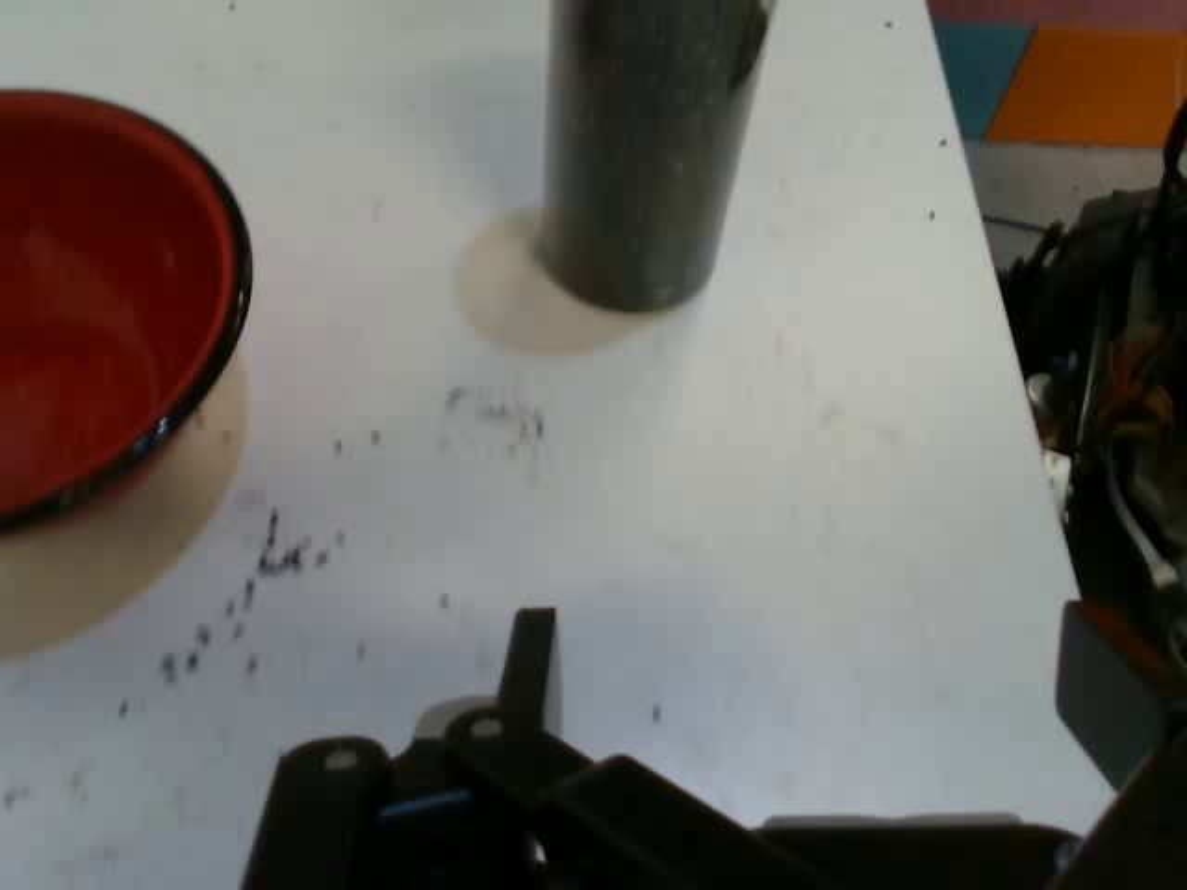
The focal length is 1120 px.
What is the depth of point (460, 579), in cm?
34.1
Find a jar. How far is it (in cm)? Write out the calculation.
Position in the image: (650, 167)
Endpoints: (545, 146), (738, 159)
Apparent size = √((738 - 545)² + (159 - 146)²) = 193 px
Real size ≈ 6.0 cm
Distance from the camera = focal length × real size / apparent size = 1120 × 6.0 / 193 = 34.8 cm
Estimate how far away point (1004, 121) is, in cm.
127.1
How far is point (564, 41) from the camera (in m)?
0.315
